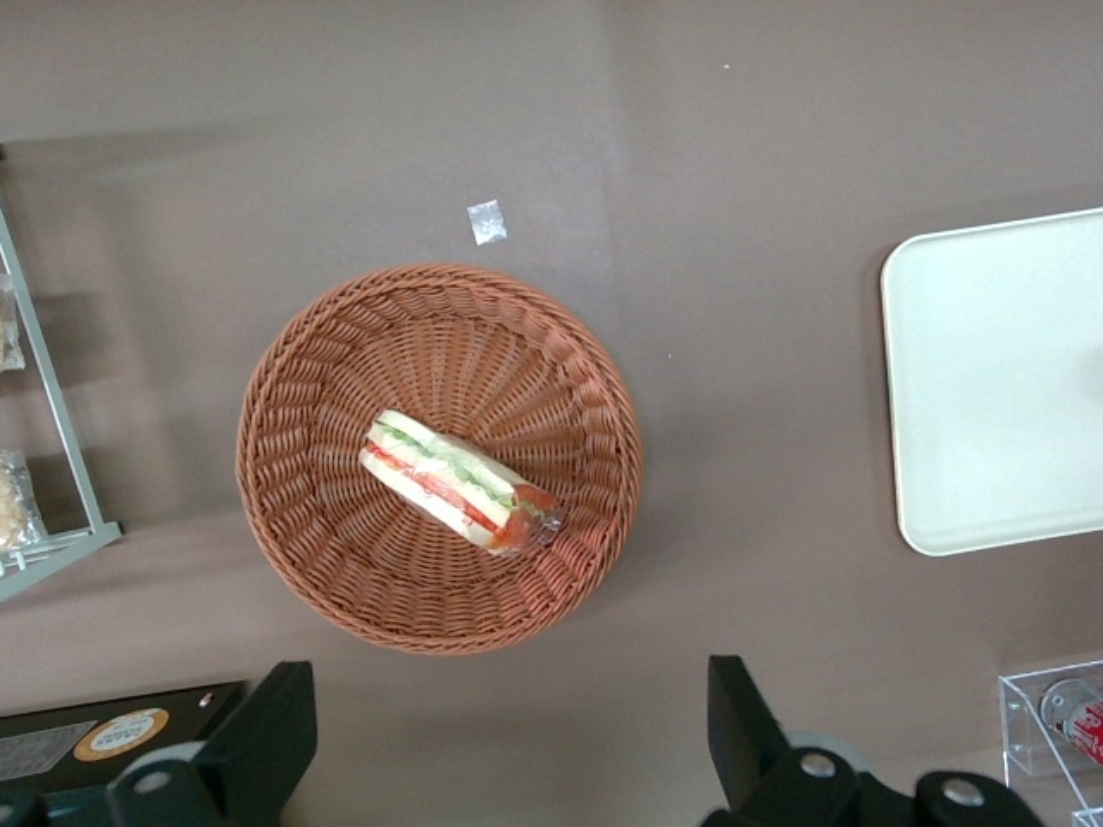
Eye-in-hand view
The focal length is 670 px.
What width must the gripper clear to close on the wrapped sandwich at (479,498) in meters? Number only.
0.052
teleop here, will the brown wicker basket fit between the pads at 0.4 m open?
Yes
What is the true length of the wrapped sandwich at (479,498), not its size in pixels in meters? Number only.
0.163
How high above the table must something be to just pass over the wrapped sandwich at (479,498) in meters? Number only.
0.124
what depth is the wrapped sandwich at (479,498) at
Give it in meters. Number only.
0.436
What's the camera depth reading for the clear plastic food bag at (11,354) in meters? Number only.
0.457
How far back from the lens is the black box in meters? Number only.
0.493
